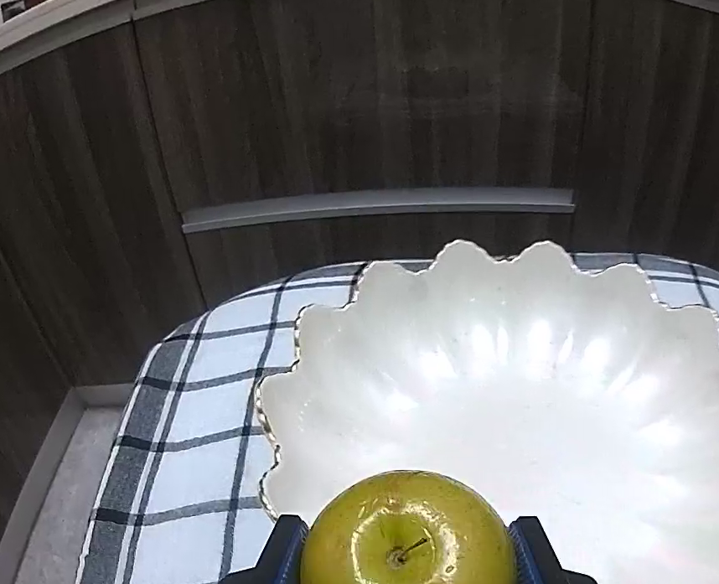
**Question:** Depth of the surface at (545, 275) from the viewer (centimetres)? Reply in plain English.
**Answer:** The distance from the camera to the surface at (545, 275) is 34.5 cm.

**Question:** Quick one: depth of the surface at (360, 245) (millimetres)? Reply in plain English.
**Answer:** The surface at (360, 245) sits 772 mm from the camera.

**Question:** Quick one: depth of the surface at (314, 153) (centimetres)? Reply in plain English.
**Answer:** The surface at (314, 153) sits 69.4 cm from the camera.

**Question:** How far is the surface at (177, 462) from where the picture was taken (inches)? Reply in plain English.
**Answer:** The surface at (177, 462) lies at roughly 11.8 in from the camera.

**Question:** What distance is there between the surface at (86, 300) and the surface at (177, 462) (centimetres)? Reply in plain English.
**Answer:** Between the surface at (86, 300) and the surface at (177, 462), the distance is 67.2 cm.

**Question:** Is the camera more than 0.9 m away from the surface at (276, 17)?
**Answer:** no

